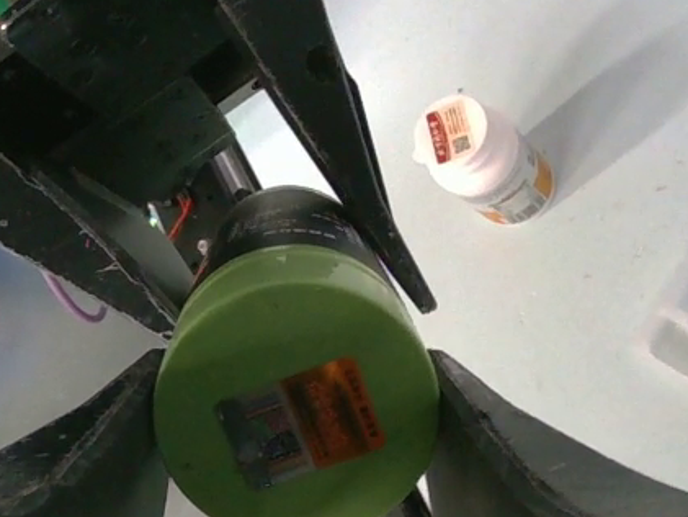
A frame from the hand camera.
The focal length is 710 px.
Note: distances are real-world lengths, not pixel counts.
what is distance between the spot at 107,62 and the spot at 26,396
603 mm
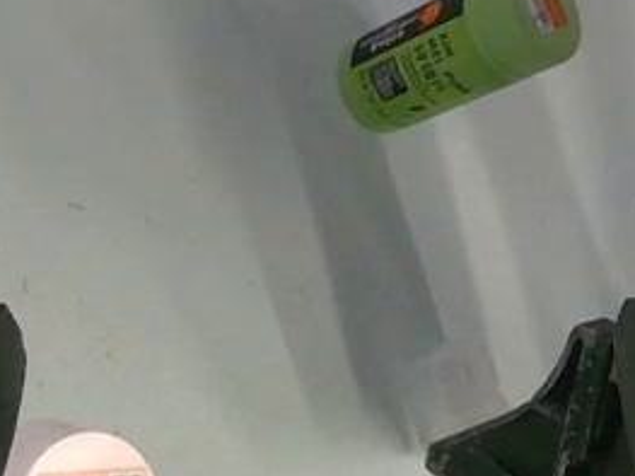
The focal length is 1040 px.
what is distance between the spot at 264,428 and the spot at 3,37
184 mm
